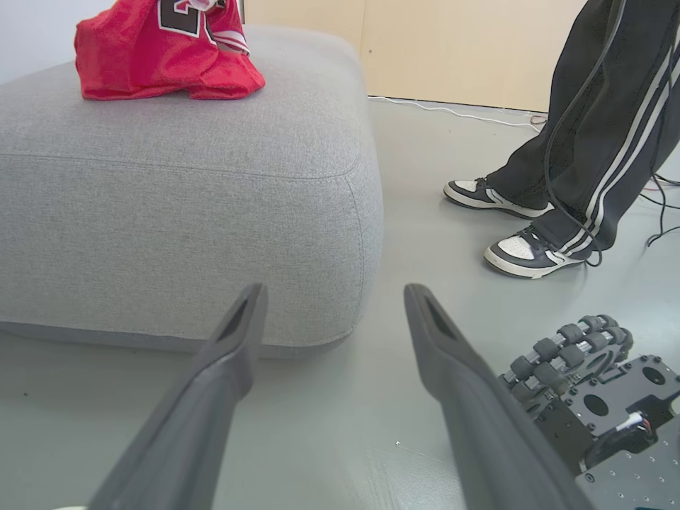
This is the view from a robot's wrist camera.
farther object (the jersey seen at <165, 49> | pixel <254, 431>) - Pixel <254, 431>
